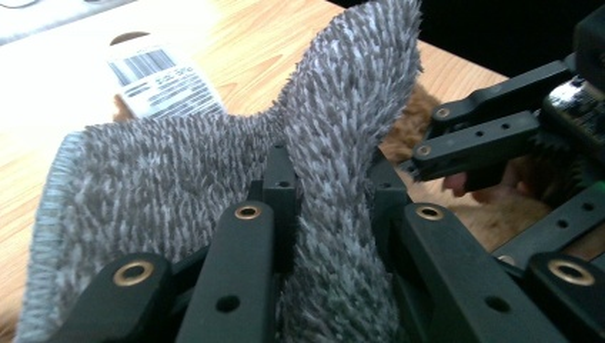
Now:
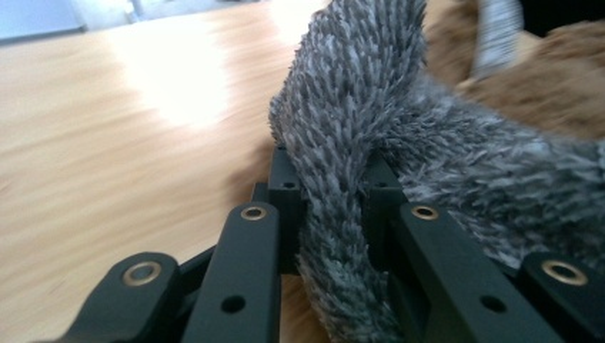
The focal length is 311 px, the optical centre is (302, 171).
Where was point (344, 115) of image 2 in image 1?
moved
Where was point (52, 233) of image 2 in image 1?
out of view
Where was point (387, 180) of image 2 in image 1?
on the gripper
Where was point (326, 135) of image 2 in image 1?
moved
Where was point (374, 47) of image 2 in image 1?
moved
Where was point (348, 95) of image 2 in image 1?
moved
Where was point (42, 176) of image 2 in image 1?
out of view
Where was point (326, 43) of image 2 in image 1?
moved
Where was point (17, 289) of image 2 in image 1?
out of view
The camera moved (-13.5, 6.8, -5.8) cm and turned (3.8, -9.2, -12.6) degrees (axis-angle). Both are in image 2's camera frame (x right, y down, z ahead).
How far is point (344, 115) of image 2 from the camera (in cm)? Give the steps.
Match in image 1: it moved, so can't triangulate
Depth ≈ 9.1 cm
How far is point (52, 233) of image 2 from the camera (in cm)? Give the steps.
Match in image 1: out of view, so can't triangulate
Depth ≈ 19.5 cm
